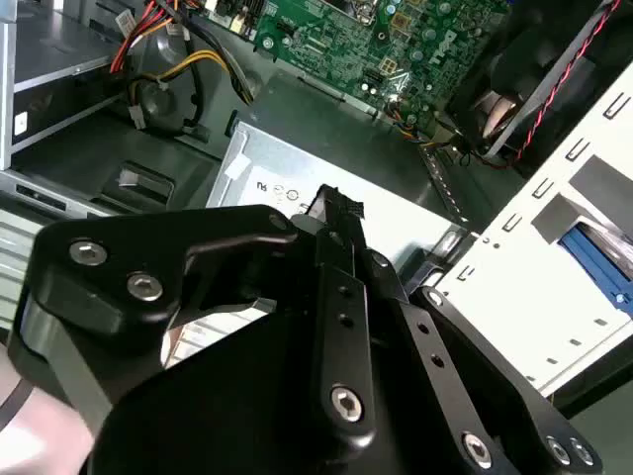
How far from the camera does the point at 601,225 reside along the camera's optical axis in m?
0.347

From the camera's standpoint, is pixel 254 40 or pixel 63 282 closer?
pixel 63 282

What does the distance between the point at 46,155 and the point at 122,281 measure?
0.240 meters

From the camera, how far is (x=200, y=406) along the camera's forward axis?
0.060 meters

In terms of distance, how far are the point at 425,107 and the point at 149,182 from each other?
0.716ft

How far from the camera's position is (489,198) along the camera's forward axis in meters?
0.239

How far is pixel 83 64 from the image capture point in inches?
9.91

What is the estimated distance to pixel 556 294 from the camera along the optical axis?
1.459ft

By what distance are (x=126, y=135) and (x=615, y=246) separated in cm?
42.2

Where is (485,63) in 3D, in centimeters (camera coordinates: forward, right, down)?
(25.1, 11.0, -11.1)

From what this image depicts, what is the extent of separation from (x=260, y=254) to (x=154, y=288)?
3.7 cm

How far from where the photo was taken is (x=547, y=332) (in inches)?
18.80

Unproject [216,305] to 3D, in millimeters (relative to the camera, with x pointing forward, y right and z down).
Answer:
(103, -26, 18)

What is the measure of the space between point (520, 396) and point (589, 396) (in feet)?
7.112

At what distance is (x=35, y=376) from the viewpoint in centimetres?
7.7

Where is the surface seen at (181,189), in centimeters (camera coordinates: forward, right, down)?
(30.2, -10.3, -3.6)

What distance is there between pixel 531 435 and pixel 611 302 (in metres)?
0.273

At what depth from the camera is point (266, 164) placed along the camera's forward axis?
20.6cm

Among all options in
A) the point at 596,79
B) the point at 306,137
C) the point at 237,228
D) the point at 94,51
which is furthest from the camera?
the point at 94,51

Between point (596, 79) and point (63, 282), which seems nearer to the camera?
point (63, 282)

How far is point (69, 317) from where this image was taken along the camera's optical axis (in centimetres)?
6.7

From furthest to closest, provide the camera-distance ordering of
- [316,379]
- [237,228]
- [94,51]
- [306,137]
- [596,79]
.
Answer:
1. [94,51]
2. [306,137]
3. [596,79]
4. [237,228]
5. [316,379]
